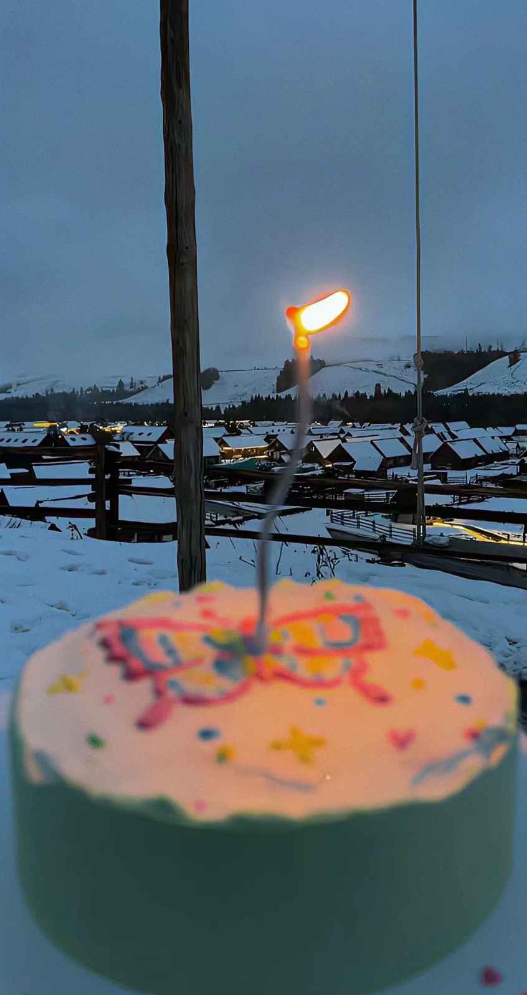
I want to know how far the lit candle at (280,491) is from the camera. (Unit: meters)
Depth: 0.233 meters.
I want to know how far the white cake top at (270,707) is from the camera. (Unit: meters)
Depth: 0.210 meters.
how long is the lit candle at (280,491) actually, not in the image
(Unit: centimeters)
Roughly 11.8 centimeters.
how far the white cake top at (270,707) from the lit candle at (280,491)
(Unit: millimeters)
Close to 71 millimeters.
